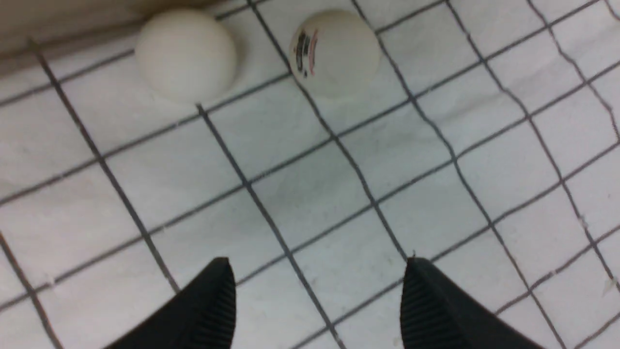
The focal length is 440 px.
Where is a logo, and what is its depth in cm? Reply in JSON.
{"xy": [305, 53], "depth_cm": 18.2}
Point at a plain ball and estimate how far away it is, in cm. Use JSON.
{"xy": [186, 53], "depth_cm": 16.9}
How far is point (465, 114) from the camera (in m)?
0.23
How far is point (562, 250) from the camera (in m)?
0.23
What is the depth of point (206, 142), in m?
0.20
